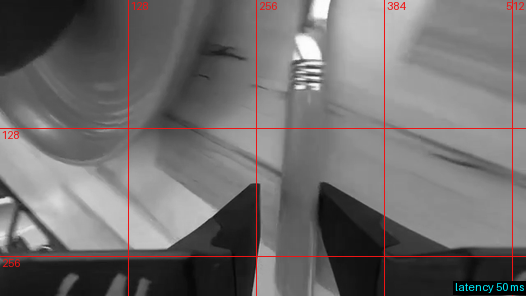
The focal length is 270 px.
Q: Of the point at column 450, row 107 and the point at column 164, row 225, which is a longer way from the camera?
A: point at column 164, row 225
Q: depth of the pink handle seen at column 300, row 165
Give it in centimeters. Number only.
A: 9.2
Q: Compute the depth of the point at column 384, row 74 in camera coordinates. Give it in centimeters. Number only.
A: 8.0
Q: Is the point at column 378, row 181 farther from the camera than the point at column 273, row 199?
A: nope
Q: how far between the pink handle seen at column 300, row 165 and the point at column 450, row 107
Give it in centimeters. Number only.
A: 4.7
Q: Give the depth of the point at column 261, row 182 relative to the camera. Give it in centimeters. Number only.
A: 11.3
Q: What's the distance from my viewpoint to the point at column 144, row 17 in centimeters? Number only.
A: 11.0
